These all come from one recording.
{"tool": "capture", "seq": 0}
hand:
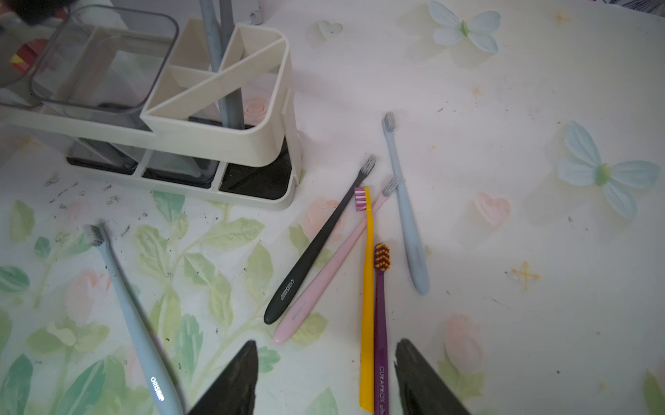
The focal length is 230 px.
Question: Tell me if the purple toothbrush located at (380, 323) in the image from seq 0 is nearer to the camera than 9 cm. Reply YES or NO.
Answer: NO.

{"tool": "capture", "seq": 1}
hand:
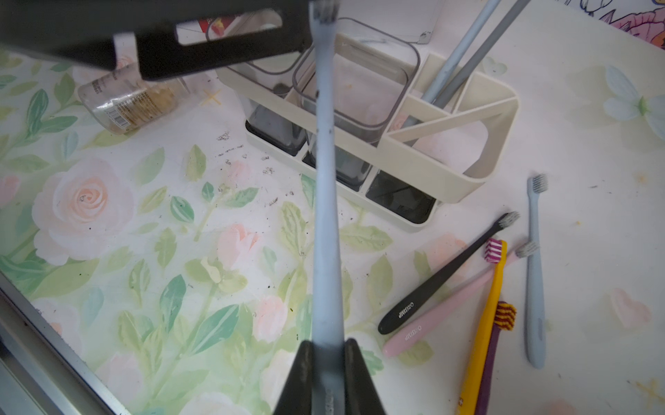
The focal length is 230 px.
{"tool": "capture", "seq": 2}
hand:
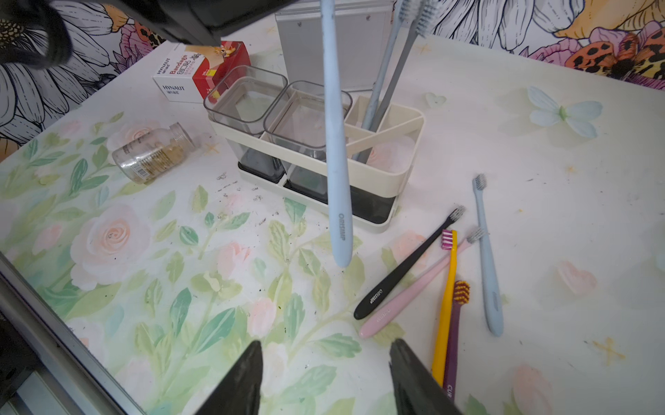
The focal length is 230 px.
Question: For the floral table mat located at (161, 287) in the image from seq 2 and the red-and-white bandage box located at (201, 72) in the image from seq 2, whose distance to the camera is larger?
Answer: The red-and-white bandage box.

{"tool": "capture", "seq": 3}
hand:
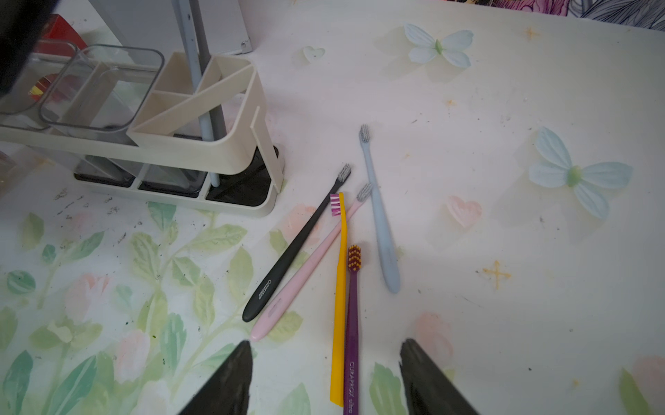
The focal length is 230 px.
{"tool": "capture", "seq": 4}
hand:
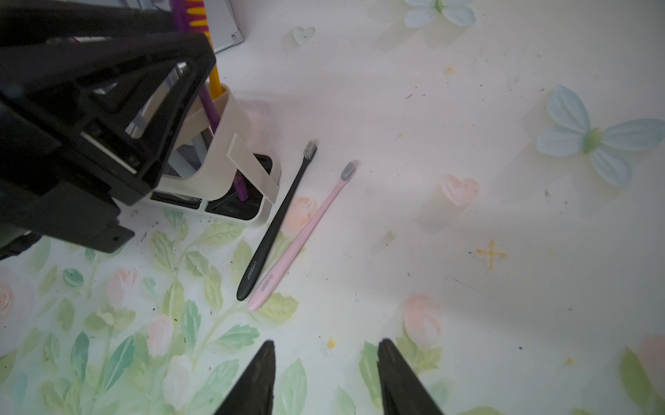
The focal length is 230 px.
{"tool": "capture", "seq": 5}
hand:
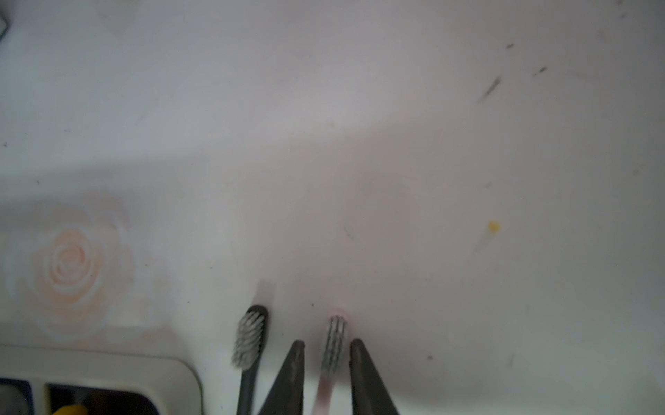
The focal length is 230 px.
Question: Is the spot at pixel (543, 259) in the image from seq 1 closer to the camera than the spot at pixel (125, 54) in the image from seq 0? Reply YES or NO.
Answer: NO.

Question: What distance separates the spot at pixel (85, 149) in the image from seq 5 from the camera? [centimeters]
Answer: Approximately 13.1 cm.

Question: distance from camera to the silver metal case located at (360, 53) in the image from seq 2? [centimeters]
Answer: Approximately 36.0 cm.

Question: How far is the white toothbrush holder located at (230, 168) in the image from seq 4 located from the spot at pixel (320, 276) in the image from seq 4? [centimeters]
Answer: Approximately 13.1 cm.

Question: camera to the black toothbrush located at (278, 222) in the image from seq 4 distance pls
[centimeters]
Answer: Approximately 26.4 cm.

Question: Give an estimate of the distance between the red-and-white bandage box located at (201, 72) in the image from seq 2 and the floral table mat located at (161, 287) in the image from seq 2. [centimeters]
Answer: Approximately 32.4 cm.

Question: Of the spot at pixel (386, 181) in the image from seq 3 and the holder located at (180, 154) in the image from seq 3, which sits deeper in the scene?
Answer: The spot at pixel (386, 181) in the image from seq 3.

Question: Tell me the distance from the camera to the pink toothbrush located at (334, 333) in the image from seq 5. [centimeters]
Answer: Approximately 10.3 cm.

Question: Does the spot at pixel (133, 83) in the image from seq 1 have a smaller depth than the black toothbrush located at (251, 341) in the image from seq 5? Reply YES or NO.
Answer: NO.

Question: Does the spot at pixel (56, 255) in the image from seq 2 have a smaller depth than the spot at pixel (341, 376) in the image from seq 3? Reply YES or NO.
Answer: NO.

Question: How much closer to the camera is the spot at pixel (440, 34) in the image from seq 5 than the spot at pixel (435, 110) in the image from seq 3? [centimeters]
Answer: 21.2 cm.

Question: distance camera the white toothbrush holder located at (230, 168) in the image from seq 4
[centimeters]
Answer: Approximately 19.0 cm.

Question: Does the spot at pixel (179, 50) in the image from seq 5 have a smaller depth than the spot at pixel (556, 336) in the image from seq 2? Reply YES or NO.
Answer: YES.

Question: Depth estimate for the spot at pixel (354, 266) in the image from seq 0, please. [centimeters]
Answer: Approximately 22.4 cm.

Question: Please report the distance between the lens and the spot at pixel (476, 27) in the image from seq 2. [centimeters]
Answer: Approximately 44.7 cm.

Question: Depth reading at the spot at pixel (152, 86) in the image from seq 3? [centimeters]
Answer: Approximately 17.0 cm.

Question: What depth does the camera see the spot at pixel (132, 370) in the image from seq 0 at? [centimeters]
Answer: Approximately 19.3 cm.

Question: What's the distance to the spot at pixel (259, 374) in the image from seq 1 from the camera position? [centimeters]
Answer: Approximately 21.1 cm.

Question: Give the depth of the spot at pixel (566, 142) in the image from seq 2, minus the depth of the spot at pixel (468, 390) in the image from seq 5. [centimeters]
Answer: 24.5 cm.

